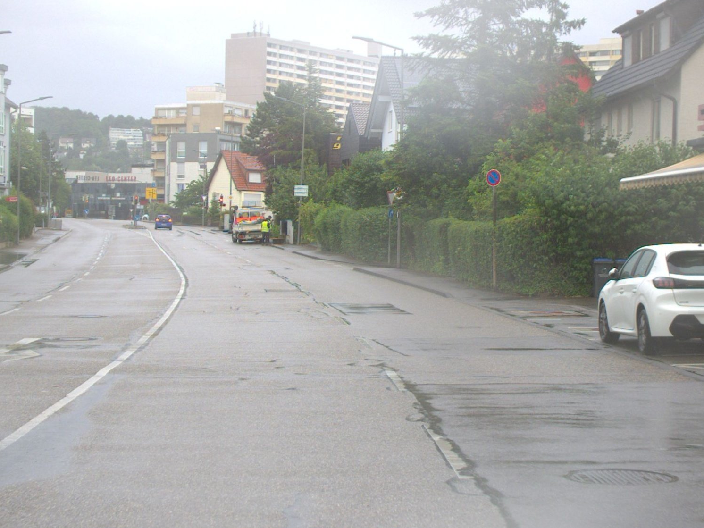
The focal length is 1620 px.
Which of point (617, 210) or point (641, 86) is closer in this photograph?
point (617, 210)

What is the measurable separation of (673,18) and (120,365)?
32178 millimetres

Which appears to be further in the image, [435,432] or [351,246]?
[351,246]

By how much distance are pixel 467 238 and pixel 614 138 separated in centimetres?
515

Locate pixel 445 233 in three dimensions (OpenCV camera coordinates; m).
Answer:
(3.11, -1.00, 54.08)

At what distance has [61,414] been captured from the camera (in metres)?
13.8

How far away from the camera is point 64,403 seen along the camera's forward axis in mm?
14785

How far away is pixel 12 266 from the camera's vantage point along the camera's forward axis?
56.9 metres

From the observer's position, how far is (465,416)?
547 inches

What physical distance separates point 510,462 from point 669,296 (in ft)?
33.1

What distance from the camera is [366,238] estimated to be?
242ft

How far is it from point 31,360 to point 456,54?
130 feet

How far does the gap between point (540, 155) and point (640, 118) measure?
4.13 meters

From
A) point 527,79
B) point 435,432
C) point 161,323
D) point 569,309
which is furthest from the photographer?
point 527,79

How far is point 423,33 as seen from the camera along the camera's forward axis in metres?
58.0

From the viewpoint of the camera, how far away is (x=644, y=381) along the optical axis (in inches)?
683

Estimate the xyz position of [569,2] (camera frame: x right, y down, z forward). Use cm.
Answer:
(807, -966, 6030)

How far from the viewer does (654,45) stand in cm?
5020

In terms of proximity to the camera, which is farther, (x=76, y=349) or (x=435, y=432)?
(x=76, y=349)

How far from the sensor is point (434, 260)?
190 feet

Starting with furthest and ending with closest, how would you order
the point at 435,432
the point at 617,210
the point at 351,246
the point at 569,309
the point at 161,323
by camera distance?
the point at 351,246
the point at 617,210
the point at 569,309
the point at 161,323
the point at 435,432

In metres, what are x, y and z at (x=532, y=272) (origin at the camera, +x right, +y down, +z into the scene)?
(4.38, 0.22, 39.18)

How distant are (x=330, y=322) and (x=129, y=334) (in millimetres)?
4098
